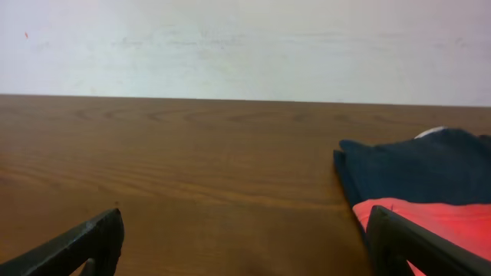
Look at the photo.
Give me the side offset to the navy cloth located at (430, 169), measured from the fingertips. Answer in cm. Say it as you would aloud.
right: twenty-four centimetres
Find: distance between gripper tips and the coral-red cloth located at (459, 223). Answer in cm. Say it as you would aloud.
twenty-eight centimetres
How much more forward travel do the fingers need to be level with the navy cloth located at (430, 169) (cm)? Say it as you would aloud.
twenty centimetres
